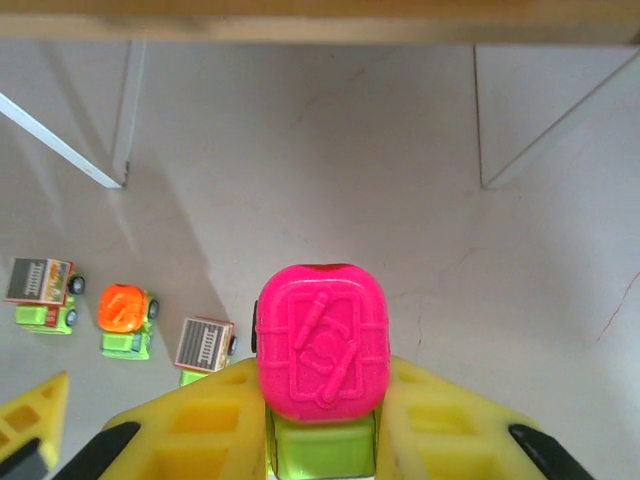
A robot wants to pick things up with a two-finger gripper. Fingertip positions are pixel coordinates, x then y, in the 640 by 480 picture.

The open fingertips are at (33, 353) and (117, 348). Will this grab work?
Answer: No

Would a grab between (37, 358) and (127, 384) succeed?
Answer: No

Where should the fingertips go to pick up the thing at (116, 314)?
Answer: [[89, 325], [185, 321]]

